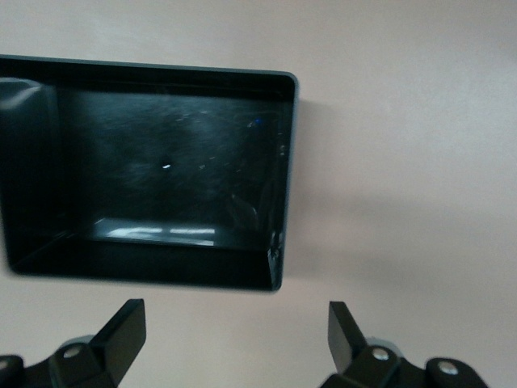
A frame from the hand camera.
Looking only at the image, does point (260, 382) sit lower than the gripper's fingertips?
Yes.

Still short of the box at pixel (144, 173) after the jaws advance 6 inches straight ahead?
Yes.

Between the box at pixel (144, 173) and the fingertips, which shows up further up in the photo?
The box at pixel (144, 173).

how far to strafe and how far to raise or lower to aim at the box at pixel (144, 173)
Left by 5.8 inches, then up by 2.3 inches.

